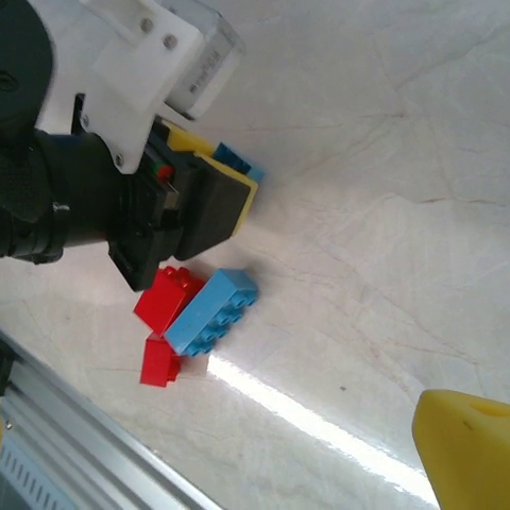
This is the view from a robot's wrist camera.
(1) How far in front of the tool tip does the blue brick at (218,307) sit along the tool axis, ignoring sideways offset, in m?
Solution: 0.156
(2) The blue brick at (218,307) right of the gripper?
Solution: Yep
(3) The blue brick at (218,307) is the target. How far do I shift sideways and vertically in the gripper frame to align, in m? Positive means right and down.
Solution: (0.011, 0.074)
